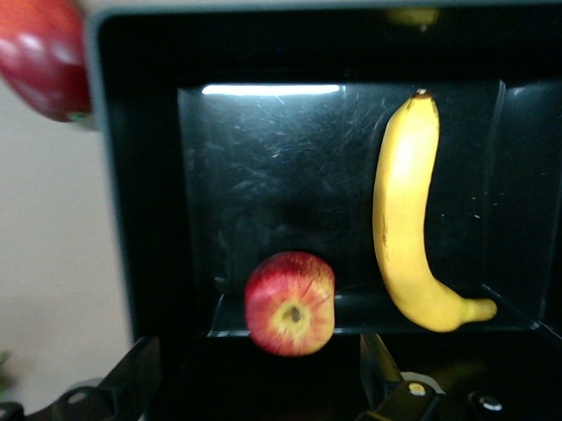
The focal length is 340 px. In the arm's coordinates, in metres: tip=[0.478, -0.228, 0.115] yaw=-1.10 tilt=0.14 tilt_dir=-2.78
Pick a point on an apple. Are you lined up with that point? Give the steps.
Apple: at (291, 304)
Spot straight below the gripper: (269, 289)
Gap right in the image: about 0.014 m
Gap up in the image: about -0.009 m
Image right, in the arm's axes = (cos(yaw), sin(yaw)) = (cos(-1.10), sin(-1.10)) = (0.454, -0.891)
Image up, in the arm's axes = (-sin(yaw), cos(yaw)) = (0.891, 0.454)
Move = gap right * image right + gap up * image up = 0.014 * (0.454, -0.891) + (-0.009) * (0.891, 0.454) = (-0.002, -0.017) m
New position = tip + move = (0.478, -0.228) + (-0.002, -0.017) = (0.476, -0.245) m
Distance to move = sqrt((-0.002)^2 + (-0.017)^2) = 0.017 m
Lined up (within 0.02 m)? 0.017 < 0.02, so yes
